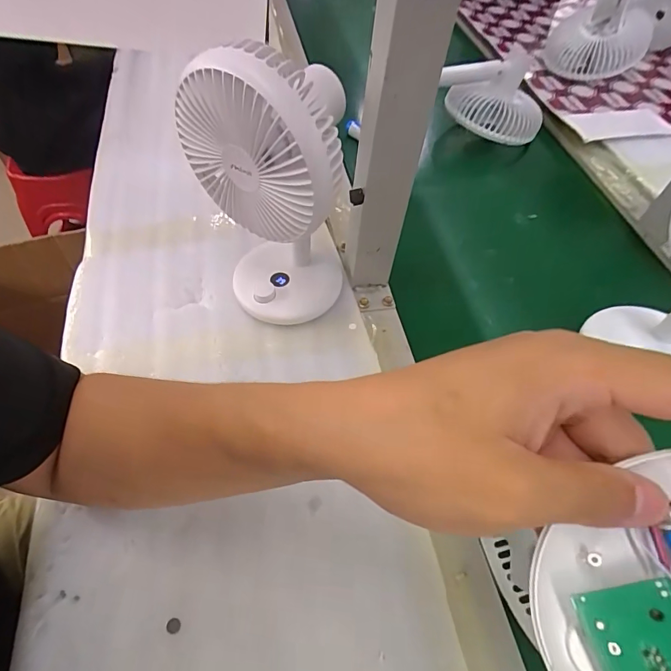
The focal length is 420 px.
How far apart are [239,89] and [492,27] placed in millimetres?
723

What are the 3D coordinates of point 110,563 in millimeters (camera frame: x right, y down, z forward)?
(-169, 172, 279)

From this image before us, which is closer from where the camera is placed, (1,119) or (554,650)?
(554,650)

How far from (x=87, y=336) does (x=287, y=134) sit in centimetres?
29.5

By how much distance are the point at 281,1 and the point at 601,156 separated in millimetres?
890

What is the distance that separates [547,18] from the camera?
851mm

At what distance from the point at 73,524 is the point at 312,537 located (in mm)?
190

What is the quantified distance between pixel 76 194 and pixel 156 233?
0.718 metres

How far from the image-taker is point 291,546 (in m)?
0.300

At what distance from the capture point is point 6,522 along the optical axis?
0.418 m

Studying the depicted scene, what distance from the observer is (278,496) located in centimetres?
31.5

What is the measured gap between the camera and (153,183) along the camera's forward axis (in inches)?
28.27

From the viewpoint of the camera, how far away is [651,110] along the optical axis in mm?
677

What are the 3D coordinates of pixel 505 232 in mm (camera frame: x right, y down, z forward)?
(191, -115, 545)

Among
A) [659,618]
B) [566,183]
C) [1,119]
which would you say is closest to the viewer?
[659,618]

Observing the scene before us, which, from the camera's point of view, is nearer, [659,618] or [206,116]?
[659,618]

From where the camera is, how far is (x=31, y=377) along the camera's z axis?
239mm

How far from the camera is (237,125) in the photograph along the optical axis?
28.0cm

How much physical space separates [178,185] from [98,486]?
590 mm

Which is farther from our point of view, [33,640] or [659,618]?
[33,640]

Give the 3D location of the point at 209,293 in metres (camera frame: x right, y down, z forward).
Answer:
(-0.139, -0.044, 0.448)

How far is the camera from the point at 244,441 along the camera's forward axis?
0.582ft

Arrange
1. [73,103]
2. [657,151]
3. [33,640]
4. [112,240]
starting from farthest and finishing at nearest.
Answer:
1. [73,103]
2. [657,151]
3. [112,240]
4. [33,640]
